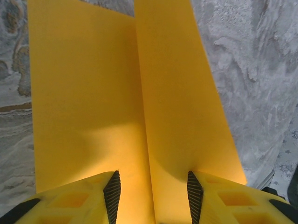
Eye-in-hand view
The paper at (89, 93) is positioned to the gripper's left.
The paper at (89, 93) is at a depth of 3 inches.
